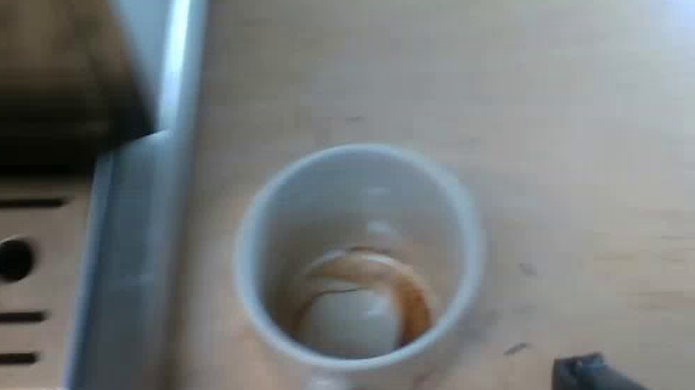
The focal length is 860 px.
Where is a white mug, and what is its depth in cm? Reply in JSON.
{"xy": [379, 207], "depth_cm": 33.4}
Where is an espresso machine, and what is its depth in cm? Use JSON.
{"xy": [16, 33], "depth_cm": 30.8}
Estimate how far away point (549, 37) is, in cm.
43.6
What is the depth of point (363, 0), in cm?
45.3
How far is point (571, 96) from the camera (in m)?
0.42
